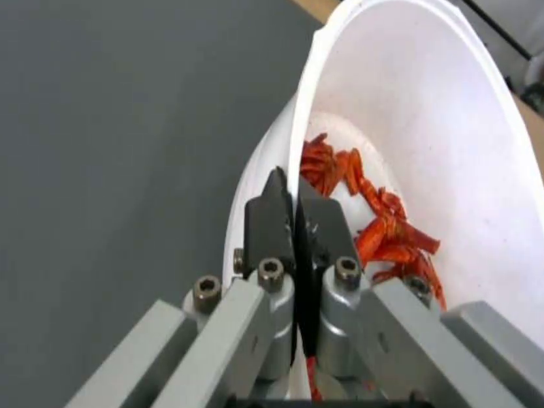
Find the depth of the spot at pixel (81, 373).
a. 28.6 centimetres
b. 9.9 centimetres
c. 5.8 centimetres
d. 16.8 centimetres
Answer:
d
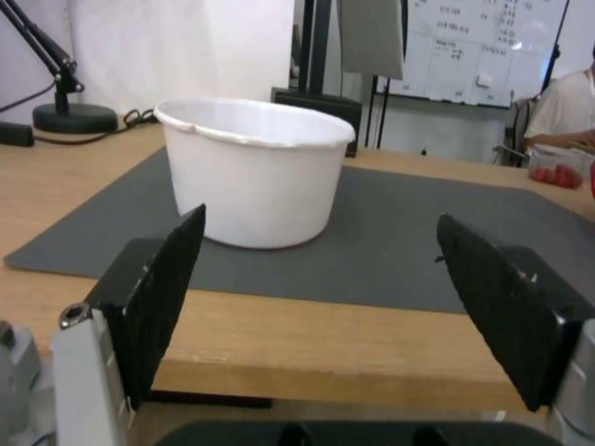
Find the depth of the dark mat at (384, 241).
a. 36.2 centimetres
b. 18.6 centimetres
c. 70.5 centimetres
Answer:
a
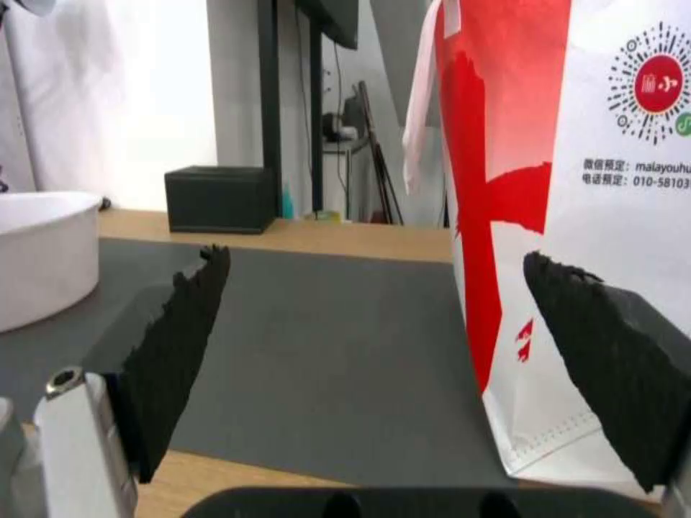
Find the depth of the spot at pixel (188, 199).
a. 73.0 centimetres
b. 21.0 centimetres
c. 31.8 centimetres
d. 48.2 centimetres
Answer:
a
